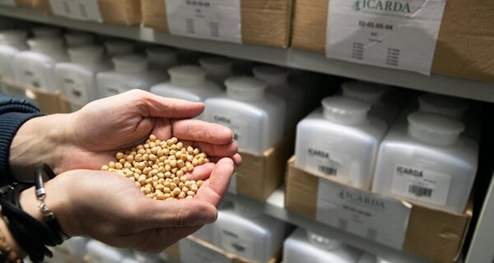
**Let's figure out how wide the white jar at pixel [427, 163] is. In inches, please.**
3.9 inches.

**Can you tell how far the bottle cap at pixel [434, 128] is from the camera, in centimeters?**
54.9 centimeters.

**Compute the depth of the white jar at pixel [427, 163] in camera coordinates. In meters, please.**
0.547 meters.

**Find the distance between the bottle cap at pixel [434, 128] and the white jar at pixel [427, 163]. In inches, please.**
1.4 inches.

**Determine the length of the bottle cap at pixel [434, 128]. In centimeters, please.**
5.5 centimeters.

